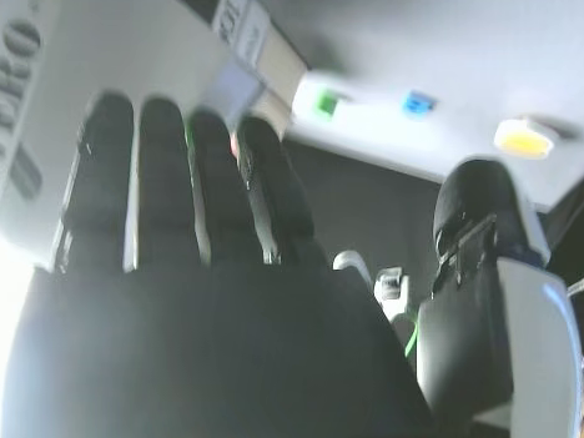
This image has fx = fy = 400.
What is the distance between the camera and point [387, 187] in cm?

Somewhere near 98.3 cm.

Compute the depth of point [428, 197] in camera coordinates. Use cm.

Looks like 98.0 cm.

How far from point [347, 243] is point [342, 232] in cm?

roughly 3.0 cm

